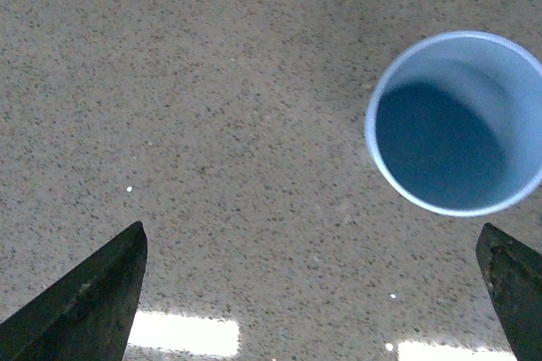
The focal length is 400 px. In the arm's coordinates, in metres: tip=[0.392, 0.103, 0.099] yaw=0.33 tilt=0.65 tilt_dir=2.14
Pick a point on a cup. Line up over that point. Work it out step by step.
Cup: pixel (463, 123)
Where the gripper would land: (322, 210)
Error right in the image ≈ 0.090 m
Error up in the image ≈ 0.058 m
Image right, in the arm's axes = (cos(yaw), sin(yaw)) = (cos(0.33), sin(0.33)) = (0.946, 0.324)
Image up, in the arm's axes = (-sin(yaw), cos(yaw)) = (-0.324, 0.946)
Move = error right · image right + error up · image up = 0.090 · (0.946, 0.324) + 0.058 · (-0.324, 0.946) = (0.066, 0.084) m
New position = tip + move = (0.392, 0.103) + (0.066, 0.084) = (0.458, 0.187) m
Length of the move = √(0.066² + 0.084²) = 0.107 m
Lined up before the move (within 0.02 m)? 0.107 ≥ 0.02, so no
